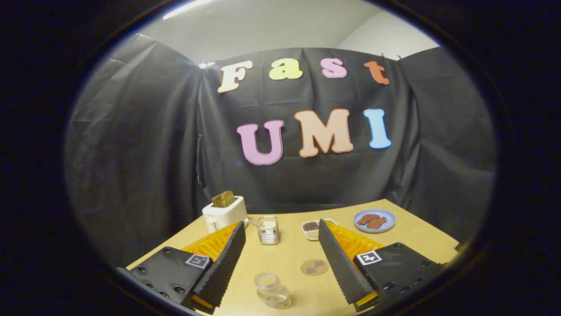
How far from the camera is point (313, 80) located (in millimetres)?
849

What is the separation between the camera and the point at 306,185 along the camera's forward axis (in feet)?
2.88

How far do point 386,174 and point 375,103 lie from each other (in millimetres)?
546

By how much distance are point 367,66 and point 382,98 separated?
0.35 m

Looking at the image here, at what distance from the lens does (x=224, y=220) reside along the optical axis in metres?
0.47

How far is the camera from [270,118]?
89.9 centimetres

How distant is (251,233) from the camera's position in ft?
1.86

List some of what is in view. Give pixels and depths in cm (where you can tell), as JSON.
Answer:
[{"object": "toaster", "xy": [223, 213], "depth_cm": 48.4}, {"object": "table", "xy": [411, 237]}]

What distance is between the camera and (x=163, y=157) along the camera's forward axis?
71.7 centimetres

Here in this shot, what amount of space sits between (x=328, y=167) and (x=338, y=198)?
241 mm

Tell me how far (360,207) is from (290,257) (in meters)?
0.51

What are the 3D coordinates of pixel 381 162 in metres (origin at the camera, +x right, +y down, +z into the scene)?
(0.643, 0.026, 0.790)

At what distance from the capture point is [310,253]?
1.314 feet

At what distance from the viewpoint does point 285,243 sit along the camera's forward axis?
0.48 m

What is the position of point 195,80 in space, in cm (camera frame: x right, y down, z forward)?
(-69.8, -73.5, 89.9)
